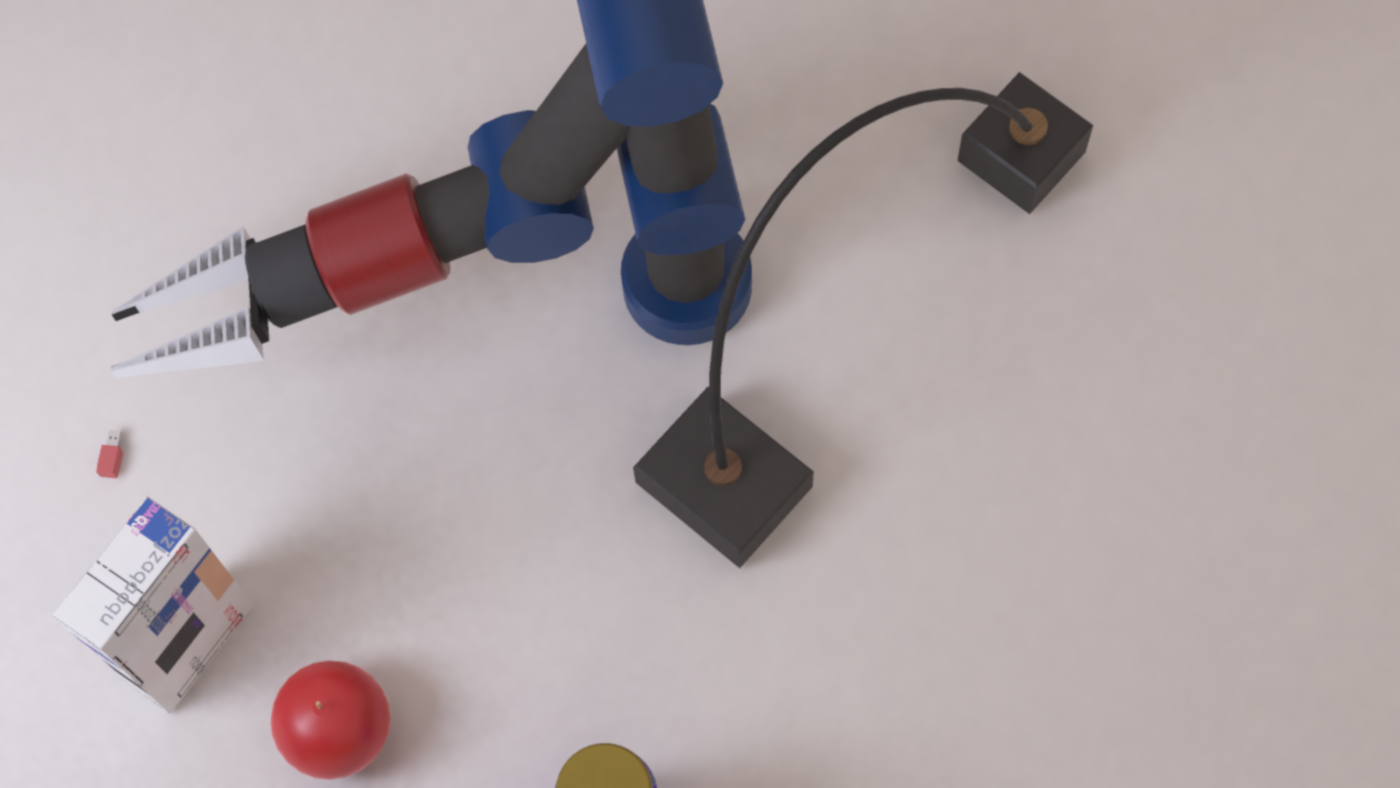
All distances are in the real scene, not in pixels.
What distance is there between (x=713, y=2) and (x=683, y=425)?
353 millimetres

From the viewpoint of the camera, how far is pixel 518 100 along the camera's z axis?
66.34 inches

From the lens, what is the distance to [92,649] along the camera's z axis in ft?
4.68

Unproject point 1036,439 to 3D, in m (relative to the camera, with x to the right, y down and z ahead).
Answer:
(0.233, 0.031, 1.580)

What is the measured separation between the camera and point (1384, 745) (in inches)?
58.97

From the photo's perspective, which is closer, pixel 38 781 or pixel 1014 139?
pixel 38 781

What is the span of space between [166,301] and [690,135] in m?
0.40

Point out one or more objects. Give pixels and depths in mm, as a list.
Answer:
- box (155, 605): 1402 mm

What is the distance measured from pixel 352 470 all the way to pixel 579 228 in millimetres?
250

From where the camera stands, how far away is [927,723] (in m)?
1.51

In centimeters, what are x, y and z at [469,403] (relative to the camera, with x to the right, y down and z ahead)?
(-16.1, 0.7, 160.0)

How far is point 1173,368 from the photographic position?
159.6cm

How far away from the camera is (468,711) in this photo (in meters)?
1.52

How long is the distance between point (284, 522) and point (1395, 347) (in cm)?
78.2

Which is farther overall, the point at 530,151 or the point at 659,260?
the point at 659,260

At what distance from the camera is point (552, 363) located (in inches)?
63.37

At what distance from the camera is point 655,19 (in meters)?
1.26
